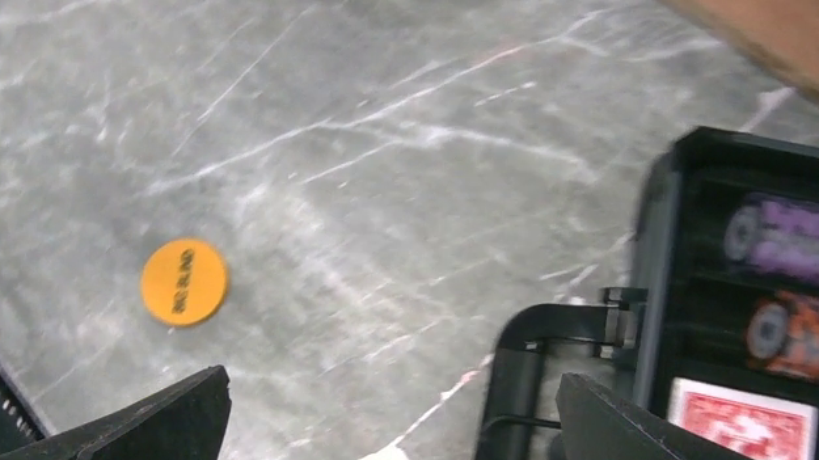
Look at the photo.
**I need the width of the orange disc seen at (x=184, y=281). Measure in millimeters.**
49 mm.

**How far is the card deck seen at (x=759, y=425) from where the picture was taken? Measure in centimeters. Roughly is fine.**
26 cm.

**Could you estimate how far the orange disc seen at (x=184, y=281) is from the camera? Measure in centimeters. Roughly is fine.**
31 cm.

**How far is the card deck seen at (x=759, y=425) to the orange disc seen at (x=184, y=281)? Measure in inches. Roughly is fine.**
12 in.

